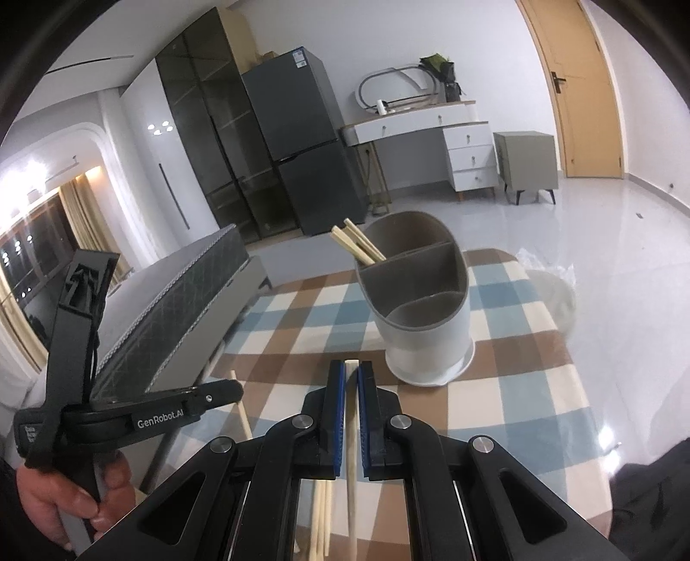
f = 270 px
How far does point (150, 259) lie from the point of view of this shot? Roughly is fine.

7 feet

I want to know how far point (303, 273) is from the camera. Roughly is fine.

5 feet

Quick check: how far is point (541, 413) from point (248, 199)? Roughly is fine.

7 feet

